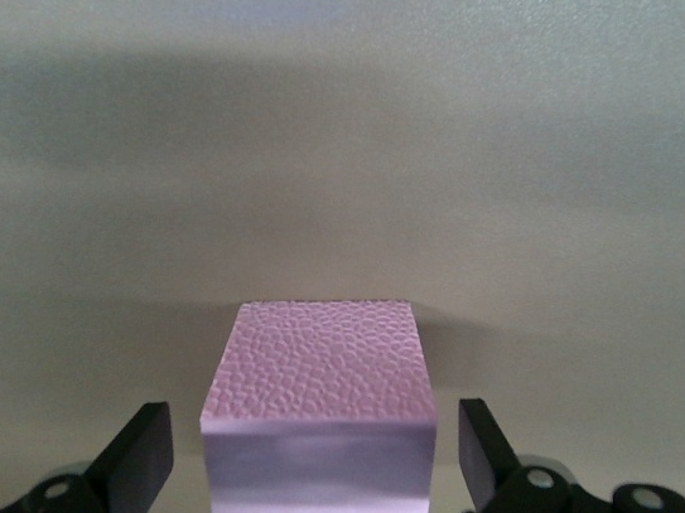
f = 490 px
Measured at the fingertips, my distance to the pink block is 2.0 in.
